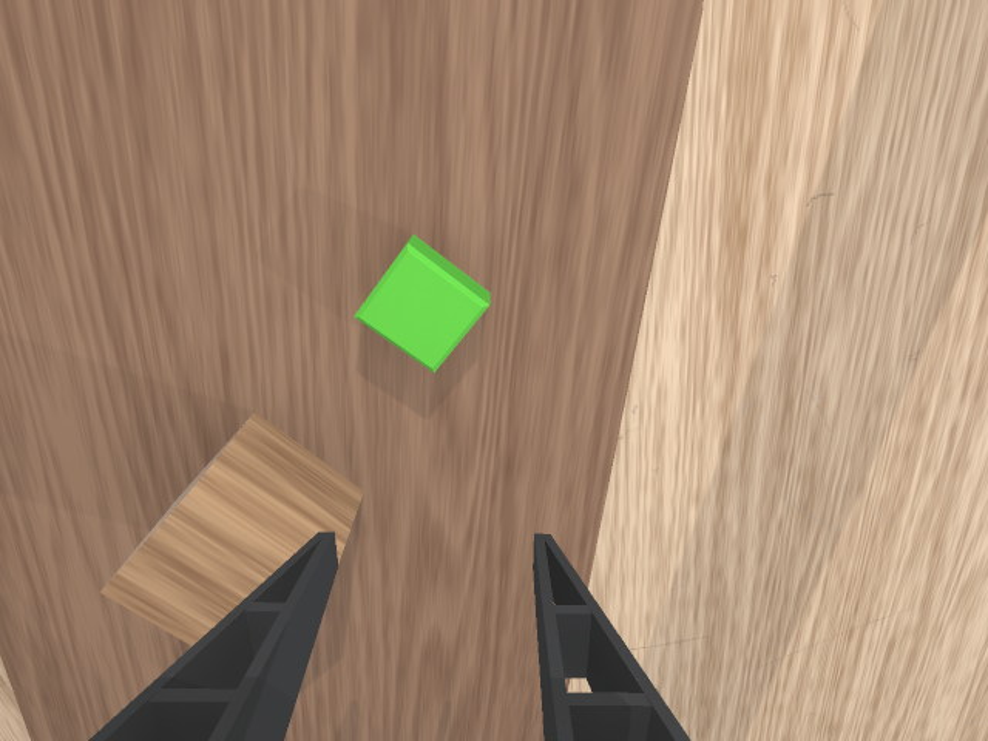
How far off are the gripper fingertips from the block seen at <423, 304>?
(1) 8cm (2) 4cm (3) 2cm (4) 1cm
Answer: (1) 8cm
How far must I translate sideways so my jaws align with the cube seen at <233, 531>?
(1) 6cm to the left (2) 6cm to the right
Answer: (1) 6cm to the left
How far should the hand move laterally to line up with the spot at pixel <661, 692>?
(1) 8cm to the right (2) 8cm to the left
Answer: (1) 8cm to the right
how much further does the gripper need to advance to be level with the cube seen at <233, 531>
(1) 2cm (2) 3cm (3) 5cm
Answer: (3) 5cm
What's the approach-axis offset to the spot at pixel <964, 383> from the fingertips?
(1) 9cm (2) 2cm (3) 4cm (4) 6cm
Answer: (1) 9cm
